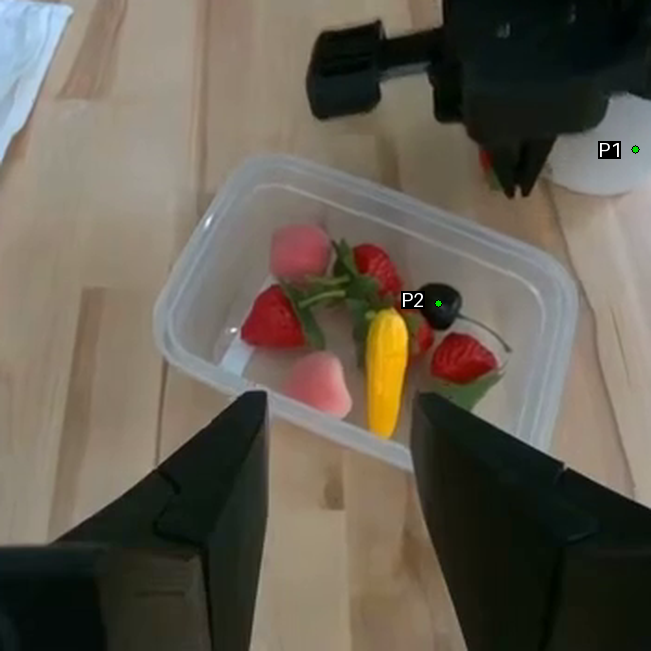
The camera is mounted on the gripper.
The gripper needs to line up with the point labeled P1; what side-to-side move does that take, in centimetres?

Approximately 18.6 centimeters right.

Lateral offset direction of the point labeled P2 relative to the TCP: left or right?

Right for the point labeled P2.

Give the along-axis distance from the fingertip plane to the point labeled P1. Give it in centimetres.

The point labeled P1: 26.6 centimeters.

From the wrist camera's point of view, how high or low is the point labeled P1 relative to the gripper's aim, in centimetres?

Roughly 2.4 centimeters up.

